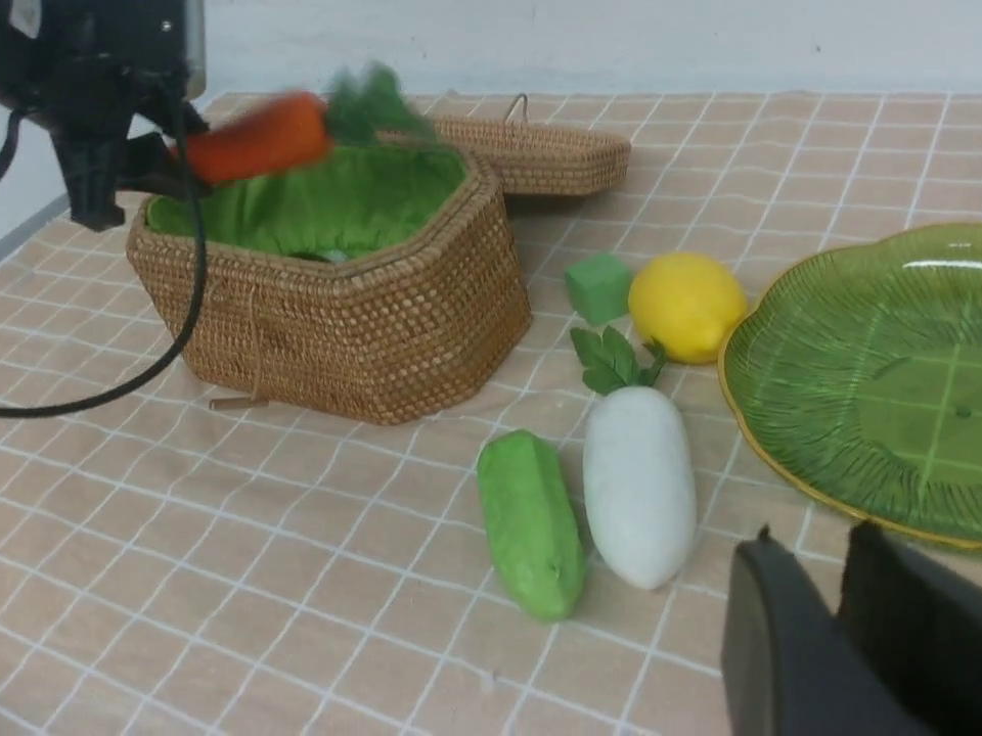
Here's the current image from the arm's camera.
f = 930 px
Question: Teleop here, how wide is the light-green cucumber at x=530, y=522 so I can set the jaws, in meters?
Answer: 0.047 m

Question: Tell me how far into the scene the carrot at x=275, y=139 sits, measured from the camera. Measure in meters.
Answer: 0.541 m

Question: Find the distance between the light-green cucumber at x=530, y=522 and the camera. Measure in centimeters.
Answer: 48.0 cm

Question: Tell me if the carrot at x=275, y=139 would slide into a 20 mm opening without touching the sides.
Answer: no

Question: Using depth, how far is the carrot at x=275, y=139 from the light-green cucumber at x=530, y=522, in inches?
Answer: 10.4 in

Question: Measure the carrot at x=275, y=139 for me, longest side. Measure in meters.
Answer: 0.085 m

